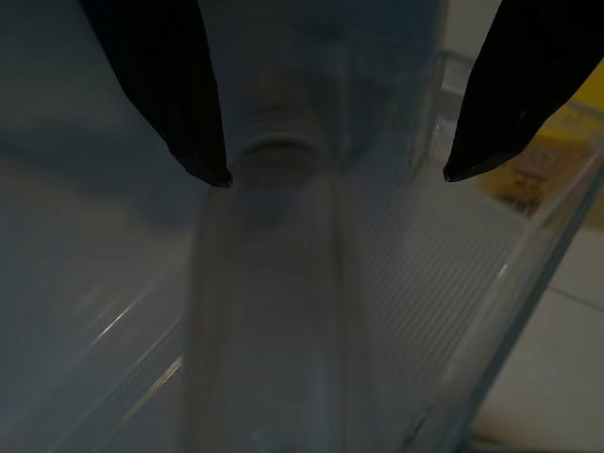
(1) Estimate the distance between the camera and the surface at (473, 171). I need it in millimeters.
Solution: 98 millimeters
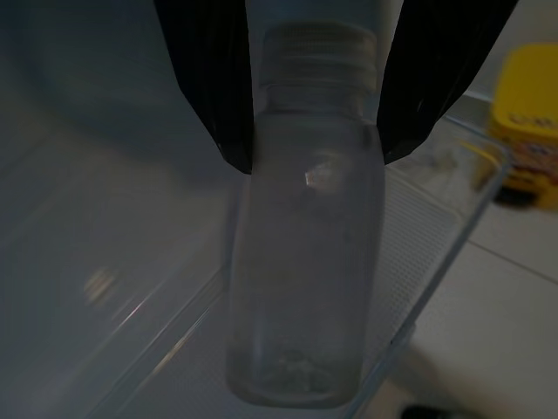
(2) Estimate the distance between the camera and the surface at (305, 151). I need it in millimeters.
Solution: 94 millimeters
